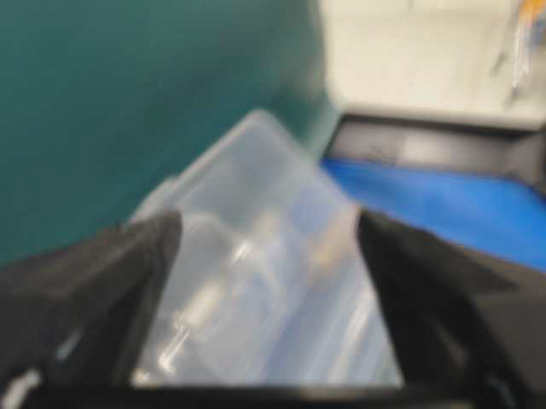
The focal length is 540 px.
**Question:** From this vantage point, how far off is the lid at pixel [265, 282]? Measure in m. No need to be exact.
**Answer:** Somewhere near 0.53 m.

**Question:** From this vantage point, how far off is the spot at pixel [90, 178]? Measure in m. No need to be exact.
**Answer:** Somewhere near 0.43 m.

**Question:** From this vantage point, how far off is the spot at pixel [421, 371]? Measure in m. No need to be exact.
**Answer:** Somewhere near 0.12 m.

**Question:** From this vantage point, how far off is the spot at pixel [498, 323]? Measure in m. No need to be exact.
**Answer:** Somewhere near 0.09 m.

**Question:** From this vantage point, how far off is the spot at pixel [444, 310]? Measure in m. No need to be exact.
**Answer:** Somewhere near 0.10 m.

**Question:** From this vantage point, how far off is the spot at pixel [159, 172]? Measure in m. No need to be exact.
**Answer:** Somewhere near 0.51 m.

